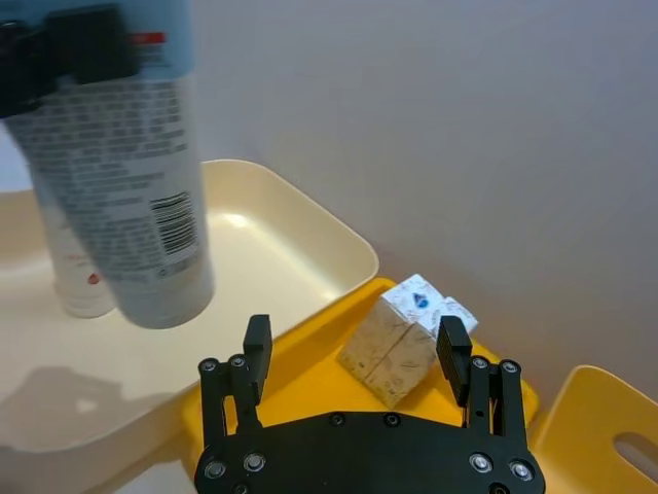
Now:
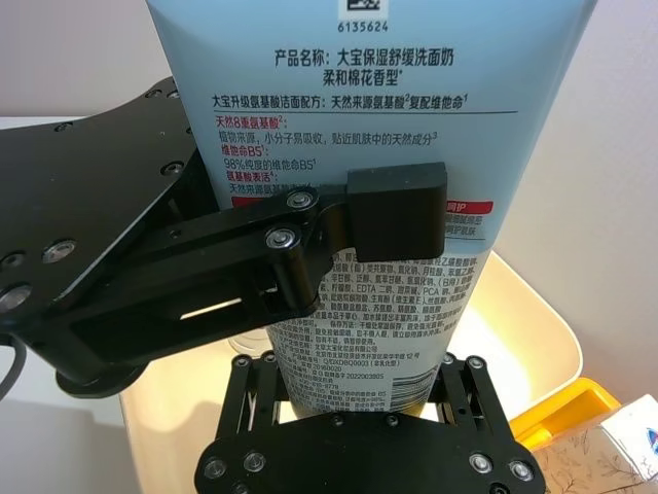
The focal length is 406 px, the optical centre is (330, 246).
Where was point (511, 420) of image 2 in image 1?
[320, 312]
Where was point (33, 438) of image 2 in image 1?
out of view
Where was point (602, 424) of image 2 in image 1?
[382, 295]
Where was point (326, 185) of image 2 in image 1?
[29, 24]
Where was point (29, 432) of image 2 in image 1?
out of view
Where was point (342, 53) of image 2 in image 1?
out of view
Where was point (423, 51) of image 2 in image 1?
out of view
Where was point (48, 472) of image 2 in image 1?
out of view
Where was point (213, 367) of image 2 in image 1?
[46, 336]
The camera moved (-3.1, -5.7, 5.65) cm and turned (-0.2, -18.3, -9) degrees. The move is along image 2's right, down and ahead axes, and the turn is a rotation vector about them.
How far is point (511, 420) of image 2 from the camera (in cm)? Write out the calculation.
Match in image 1: (320, 312)
Lens distortion: small
With the camera's turn undone = (320, 312) rotated by (0.2, 18.3, 9) degrees = (442, 321)
Shift in y = 321 - 420 = -99 px
Pixels from centre = 321 - 246 = 75 px
Depth = (focal length · move down - pixels from centre · move ahead) / shift = (406 · (-5.7) - 75 · 5.65) / (-99) = (-2314.2 - 423.75) / (-99) = -2737.95 / (-99) = 27.7 cm
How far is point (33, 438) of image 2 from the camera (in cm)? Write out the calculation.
Match in image 1: out of view, so can't triangulate
Depth ≈ 27.3 cm
